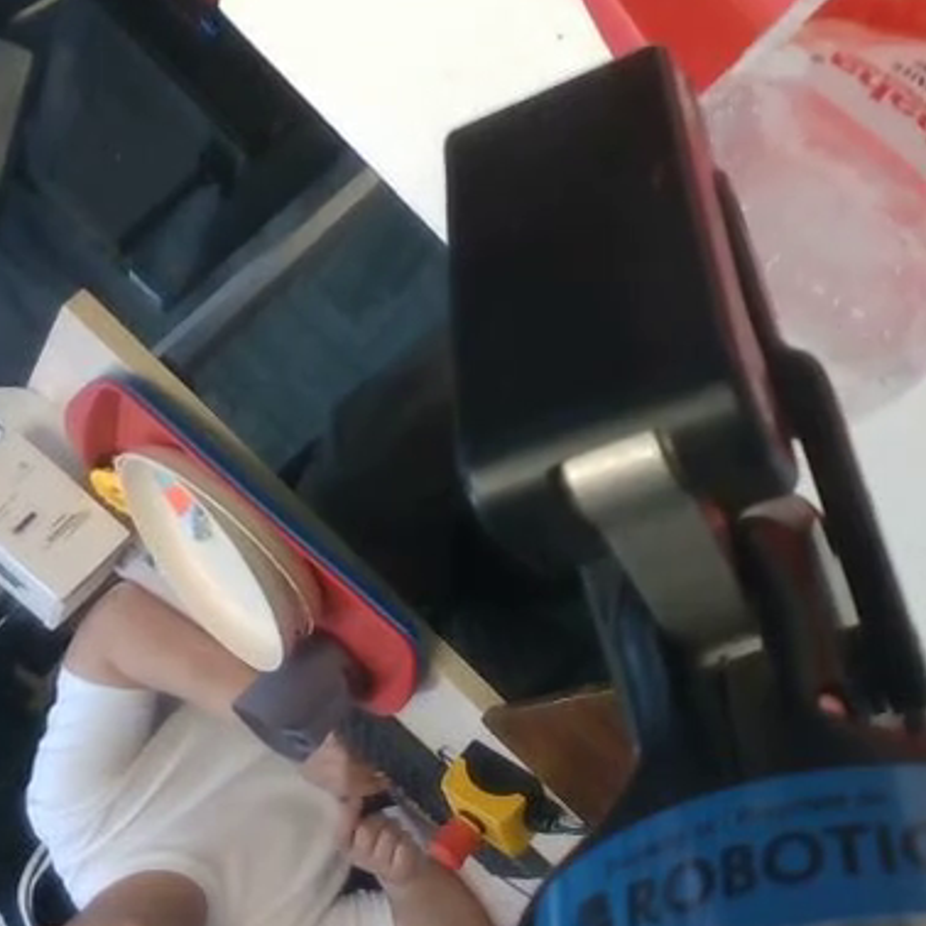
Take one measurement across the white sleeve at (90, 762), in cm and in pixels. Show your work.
Real span ≈ 10.5 cm
Edges: (38, 747), (122, 772)
Span in pixels = sqrt((122 - 38)^2 + (772 - 747)^2) = 88 px
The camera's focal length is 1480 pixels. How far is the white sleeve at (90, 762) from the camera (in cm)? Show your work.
Distance from the camera = focal length * real span / span in pixels = 1480 * 10.5 / 88 = 176.6 cm
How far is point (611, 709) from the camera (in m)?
1.060
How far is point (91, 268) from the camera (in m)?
3.220
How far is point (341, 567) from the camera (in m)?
1.240
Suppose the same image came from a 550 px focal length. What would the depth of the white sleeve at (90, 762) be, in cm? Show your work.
Distance from the camera = focal length * real span / span in pixels = 550 * 10.5 / 88 = 65.6 cm
